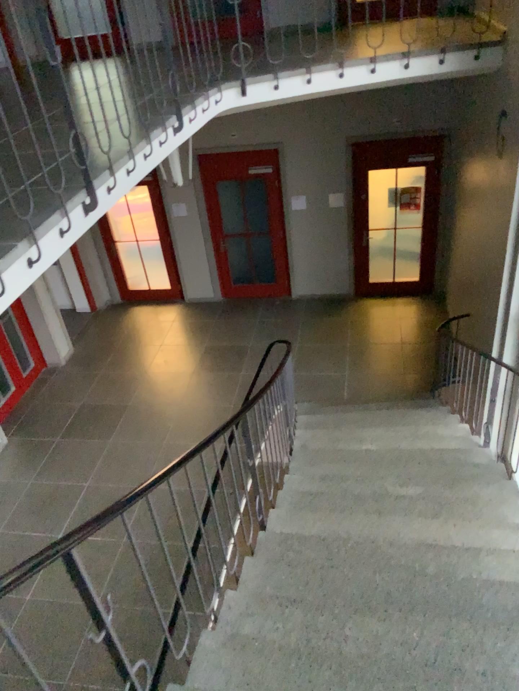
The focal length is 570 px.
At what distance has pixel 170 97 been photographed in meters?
3.82

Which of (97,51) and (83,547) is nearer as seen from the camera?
(83,547)

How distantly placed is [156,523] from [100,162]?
2050mm

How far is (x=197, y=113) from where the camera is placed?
13.8 feet

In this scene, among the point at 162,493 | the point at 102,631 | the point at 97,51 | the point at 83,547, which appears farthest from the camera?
the point at 97,51

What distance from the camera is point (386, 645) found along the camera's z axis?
2.25 m

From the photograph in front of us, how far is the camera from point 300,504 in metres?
3.66

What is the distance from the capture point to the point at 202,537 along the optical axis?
2.34 meters

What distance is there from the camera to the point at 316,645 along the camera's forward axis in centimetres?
225

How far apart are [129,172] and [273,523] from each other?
226cm

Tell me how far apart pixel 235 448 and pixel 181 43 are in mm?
2818

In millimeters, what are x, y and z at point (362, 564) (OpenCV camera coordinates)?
(525, 1144, 2885)

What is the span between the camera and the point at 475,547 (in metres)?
3.00

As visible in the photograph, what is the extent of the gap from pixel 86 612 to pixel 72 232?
5.89 ft

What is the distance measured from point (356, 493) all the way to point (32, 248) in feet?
8.42

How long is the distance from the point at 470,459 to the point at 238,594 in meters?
2.59

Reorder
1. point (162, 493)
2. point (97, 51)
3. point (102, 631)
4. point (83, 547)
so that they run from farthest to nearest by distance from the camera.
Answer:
point (97, 51)
point (162, 493)
point (102, 631)
point (83, 547)

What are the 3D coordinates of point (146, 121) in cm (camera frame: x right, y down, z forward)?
(-69, -133, 351)

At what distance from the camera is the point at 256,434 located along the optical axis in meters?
3.56

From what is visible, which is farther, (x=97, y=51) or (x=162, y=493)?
(x=97, y=51)

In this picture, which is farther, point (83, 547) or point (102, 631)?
point (102, 631)

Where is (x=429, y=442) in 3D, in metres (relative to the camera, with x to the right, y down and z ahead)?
(1.47, 0.90, 4.89)

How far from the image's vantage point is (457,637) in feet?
7.65
